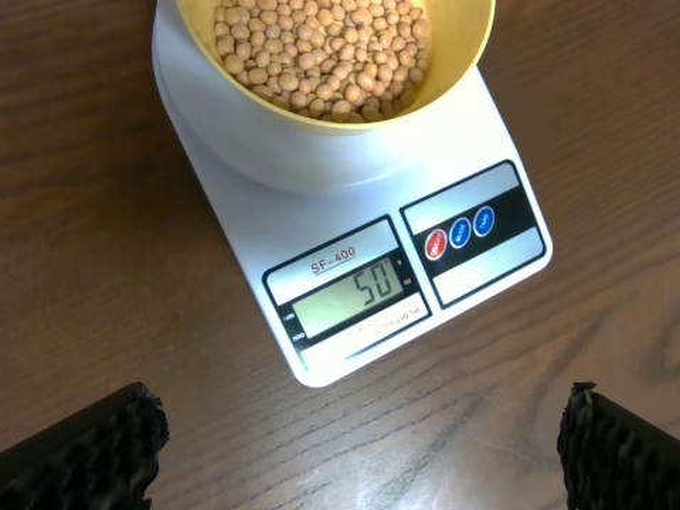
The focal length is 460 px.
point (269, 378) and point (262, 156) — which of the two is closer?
point (262, 156)

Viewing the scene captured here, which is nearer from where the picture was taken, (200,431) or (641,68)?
(200,431)

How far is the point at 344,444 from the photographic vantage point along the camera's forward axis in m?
0.235

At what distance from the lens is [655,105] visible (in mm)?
277

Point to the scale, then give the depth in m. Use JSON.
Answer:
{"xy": [251, 184], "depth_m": 0.216}

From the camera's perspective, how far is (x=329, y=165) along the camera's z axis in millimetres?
204

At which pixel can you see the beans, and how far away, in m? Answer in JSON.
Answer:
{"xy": [322, 51], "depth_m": 0.199}

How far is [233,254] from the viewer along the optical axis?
23.6 centimetres

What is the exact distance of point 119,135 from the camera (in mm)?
234

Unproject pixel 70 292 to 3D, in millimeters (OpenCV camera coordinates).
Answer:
(-127, 18, 225)

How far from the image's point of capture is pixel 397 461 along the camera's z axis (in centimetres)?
23.7

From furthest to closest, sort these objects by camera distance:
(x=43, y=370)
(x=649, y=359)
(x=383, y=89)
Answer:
(x=649, y=359)
(x=43, y=370)
(x=383, y=89)

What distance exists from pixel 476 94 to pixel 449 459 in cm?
19.4

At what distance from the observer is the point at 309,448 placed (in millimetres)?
232

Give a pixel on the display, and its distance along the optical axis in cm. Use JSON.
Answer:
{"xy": [353, 295], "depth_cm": 22.3}

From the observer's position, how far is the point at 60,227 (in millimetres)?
227

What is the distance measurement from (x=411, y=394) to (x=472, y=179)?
11.7 centimetres

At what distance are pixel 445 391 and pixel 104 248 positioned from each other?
0.614 feet

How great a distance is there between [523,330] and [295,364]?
12.9 cm

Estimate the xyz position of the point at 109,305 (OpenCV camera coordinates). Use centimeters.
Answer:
(-11.0, 2.4, 22.6)
